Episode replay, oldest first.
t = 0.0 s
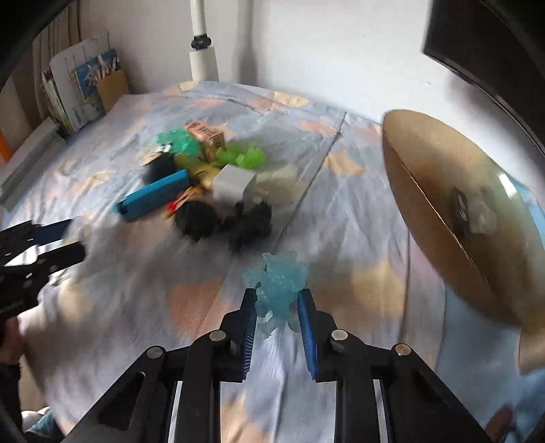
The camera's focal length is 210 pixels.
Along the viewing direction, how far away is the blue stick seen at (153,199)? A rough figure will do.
About 7 inches
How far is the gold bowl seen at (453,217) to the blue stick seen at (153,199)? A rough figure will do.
About 13 inches
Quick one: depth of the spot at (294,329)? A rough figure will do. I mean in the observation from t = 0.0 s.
About 5 inches
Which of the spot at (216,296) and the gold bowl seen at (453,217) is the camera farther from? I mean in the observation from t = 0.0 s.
The gold bowl seen at (453,217)
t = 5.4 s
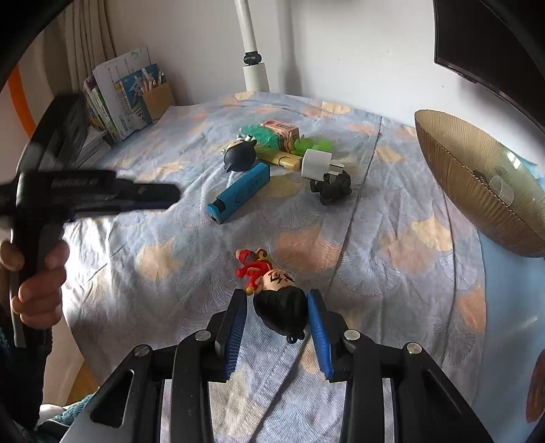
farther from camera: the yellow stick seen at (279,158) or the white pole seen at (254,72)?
The white pole
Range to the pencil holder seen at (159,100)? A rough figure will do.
About 19 inches
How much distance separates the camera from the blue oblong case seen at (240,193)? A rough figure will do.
About 8 inches
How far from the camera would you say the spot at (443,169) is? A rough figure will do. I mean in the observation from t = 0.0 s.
About 8 inches
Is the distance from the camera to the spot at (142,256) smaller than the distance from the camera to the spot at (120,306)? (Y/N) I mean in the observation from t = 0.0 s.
N
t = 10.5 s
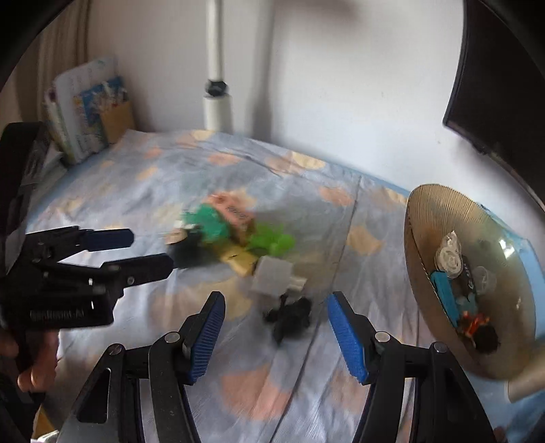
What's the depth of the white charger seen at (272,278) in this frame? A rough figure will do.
About 7 inches
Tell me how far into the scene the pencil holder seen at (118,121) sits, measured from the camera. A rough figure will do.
About 15 inches
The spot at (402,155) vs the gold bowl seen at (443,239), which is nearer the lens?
The gold bowl seen at (443,239)
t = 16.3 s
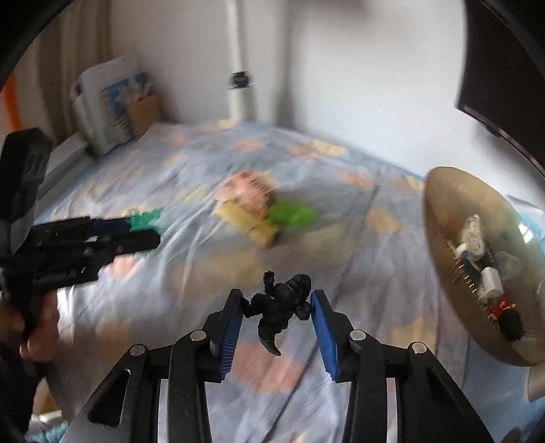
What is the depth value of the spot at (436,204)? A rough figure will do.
About 8 inches
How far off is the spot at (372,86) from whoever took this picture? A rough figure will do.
About 10 inches
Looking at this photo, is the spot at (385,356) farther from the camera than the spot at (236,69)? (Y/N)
N
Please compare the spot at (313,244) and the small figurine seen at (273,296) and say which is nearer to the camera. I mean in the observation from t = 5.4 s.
The small figurine seen at (273,296)
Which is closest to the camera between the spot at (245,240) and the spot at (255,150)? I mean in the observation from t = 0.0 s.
The spot at (245,240)
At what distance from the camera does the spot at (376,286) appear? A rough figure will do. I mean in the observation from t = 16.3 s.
About 7 inches
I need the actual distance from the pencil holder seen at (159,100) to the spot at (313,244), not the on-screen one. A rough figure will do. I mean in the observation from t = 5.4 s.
About 26 inches
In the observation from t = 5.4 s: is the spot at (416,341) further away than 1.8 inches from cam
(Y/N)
Y
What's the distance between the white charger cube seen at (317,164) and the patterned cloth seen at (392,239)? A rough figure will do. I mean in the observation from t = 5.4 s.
About 4 inches
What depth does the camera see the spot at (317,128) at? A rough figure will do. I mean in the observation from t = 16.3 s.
About 14 inches
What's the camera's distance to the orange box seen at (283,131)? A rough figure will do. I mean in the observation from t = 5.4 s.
About 9 inches
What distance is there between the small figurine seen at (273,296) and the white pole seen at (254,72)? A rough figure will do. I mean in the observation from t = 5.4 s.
About 17 inches
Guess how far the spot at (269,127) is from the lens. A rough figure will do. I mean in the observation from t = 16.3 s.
About 13 inches
